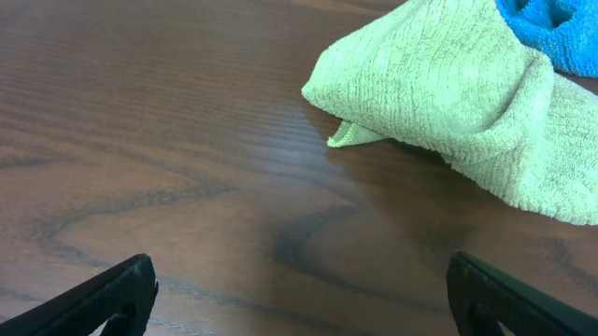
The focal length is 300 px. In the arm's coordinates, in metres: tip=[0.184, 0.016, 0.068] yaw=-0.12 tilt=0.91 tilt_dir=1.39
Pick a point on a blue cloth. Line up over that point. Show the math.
Blue cloth: pixel (553, 24)
Spot straight below the gripper: (286, 297)
Gap right in the image ≈ 0.210 m
Gap up in the image ≈ 0.203 m
Image right, in the arm's axes = (cos(yaw), sin(yaw)) = (cos(-0.12), sin(-0.12)) = (0.993, -0.120)
Image up, in the arm's axes = (-sin(yaw), cos(yaw)) = (0.120, 0.993)
Move = gap right * image right + gap up * image up = 0.210 * (0.993, -0.120) + 0.203 * (0.120, 0.993) = (0.233, 0.176) m
New position = tip + move = (0.184, 0.016) + (0.233, 0.176) = (0.417, 0.192) m
Length of the move = sqrt(0.233^2 + 0.176^2) = 0.292 m
Lined up before moving (within 0.02 m)? 0.292 >= 0.02, so no
